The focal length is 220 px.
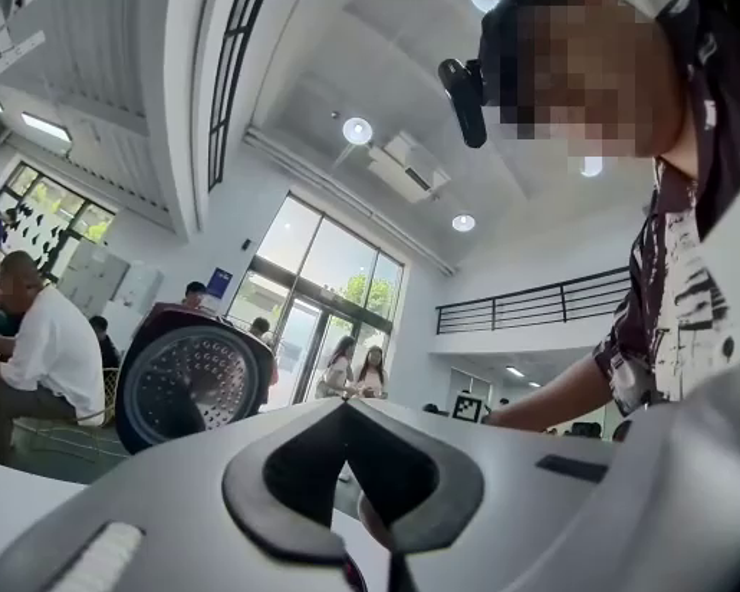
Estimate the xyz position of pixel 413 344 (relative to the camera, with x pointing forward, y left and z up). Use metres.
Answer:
(5.228, -1.052, -1.161)

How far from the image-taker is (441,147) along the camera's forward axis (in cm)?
385.5

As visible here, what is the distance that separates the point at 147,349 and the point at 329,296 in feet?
13.933

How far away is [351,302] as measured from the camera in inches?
186.41

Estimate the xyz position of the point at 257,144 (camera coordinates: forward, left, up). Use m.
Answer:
(3.366, 2.107, 2.994)

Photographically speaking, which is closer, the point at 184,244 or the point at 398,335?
the point at 184,244

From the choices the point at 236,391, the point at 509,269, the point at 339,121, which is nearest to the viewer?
the point at 236,391

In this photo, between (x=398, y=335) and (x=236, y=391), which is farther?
(x=398, y=335)

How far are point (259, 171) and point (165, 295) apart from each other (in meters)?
2.936

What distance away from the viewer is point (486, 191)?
4535mm

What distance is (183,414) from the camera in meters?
0.256

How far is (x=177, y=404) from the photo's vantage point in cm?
24.8

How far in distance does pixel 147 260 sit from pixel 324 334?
337.1cm

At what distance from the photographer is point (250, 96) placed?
7.864 feet

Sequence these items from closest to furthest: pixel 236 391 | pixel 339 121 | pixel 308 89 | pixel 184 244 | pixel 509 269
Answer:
pixel 236 391 < pixel 184 244 < pixel 308 89 < pixel 339 121 < pixel 509 269

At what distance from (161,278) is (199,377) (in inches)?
134.37

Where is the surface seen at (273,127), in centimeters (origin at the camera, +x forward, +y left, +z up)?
(372.0, 199.4, 372.1)

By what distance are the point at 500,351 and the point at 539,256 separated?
224.0 cm

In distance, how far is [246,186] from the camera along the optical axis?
343.9 centimetres

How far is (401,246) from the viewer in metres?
5.632

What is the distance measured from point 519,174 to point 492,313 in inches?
122.51

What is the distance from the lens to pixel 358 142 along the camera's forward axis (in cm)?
341.8

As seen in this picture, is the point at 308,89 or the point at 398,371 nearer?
the point at 308,89
